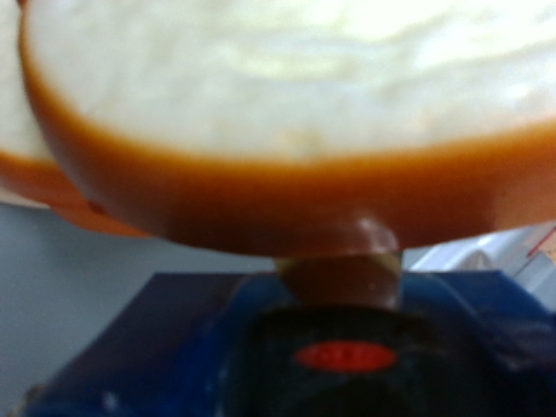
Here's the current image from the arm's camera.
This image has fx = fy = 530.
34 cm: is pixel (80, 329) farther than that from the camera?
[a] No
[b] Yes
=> a
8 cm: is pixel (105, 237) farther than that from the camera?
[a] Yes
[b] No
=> a
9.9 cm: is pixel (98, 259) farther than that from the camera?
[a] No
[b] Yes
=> b
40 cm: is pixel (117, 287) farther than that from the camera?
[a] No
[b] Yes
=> a
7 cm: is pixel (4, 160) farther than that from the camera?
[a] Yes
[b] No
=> a
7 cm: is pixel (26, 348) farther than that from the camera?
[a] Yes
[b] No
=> a
